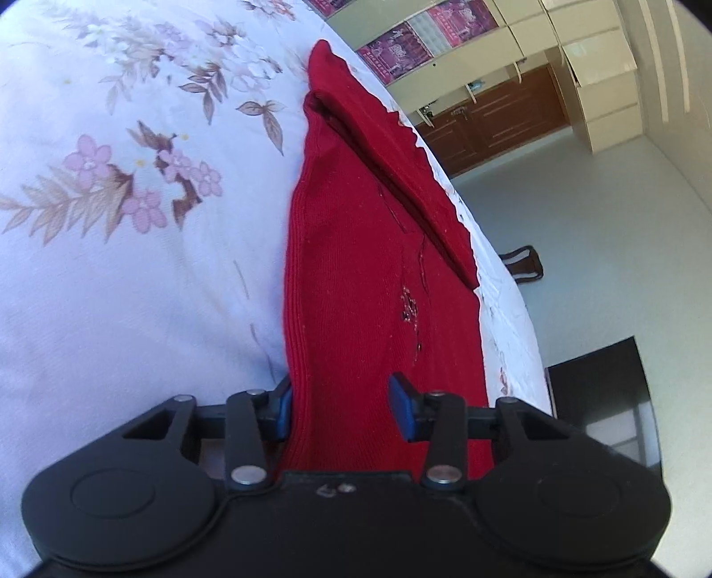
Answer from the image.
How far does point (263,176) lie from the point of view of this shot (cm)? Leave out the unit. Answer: 20
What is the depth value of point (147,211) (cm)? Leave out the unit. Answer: 12
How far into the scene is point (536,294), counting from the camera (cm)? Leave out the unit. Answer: 237
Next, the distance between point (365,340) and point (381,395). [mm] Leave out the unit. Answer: 35
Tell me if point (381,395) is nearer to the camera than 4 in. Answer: Nope
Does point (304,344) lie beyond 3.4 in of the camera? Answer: Yep
